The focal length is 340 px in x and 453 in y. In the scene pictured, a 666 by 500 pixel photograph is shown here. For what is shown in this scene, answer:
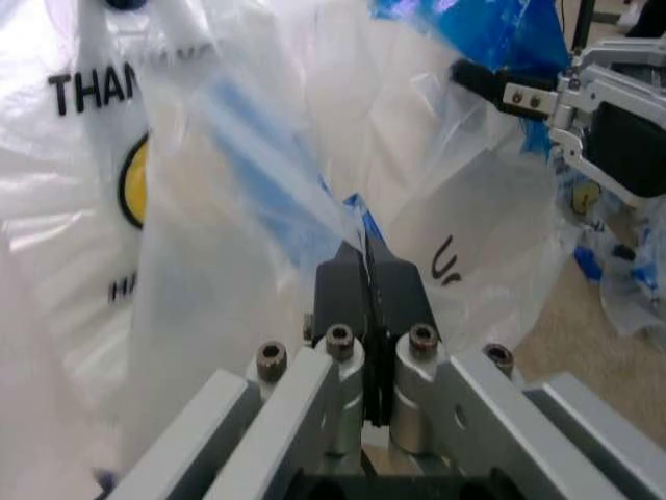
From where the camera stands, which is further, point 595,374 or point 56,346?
point 595,374

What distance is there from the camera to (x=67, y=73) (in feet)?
0.922

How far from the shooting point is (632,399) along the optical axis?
0.633 m

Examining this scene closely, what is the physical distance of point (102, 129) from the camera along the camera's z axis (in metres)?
0.313

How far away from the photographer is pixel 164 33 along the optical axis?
33.1 cm

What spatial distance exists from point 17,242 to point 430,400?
0.381 meters

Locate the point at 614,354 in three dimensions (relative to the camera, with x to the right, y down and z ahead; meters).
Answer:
(0.585, 0.158, 0.694)

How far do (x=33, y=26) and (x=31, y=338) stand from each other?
24.5 cm

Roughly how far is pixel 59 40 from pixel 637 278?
3.267 ft

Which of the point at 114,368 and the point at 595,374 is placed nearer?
the point at 114,368

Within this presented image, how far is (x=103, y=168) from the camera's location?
324mm

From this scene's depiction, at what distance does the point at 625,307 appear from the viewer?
0.728 metres

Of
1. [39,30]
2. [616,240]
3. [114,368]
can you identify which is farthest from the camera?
[616,240]

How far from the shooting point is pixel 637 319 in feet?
2.300

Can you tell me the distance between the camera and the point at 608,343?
712 millimetres

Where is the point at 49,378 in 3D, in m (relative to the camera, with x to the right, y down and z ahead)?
(-0.331, 0.111, 0.393)

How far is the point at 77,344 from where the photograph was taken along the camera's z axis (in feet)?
1.227

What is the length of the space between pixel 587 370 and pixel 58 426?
0.896 metres

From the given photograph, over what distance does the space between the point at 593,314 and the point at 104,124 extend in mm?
944

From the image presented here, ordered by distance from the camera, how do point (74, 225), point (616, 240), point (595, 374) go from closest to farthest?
point (74, 225), point (595, 374), point (616, 240)

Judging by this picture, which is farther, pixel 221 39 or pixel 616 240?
pixel 616 240

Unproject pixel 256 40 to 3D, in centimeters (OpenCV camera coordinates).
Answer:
(-8.4, -17.9, 38.0)

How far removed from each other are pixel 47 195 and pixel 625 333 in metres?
0.963
